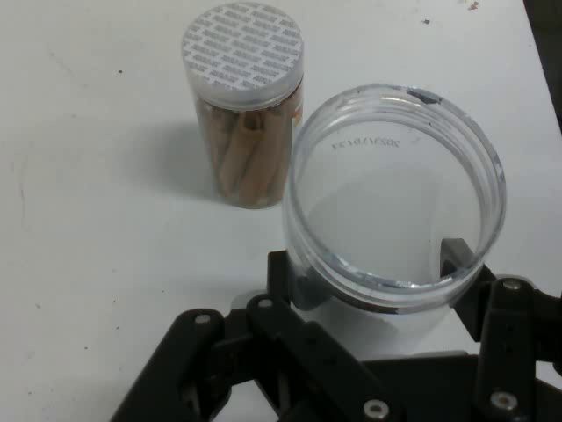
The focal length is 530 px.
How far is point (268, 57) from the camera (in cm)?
27.1
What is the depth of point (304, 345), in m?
0.115
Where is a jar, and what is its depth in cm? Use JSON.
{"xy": [241, 47], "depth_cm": 27.5}
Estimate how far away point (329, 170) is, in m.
0.182
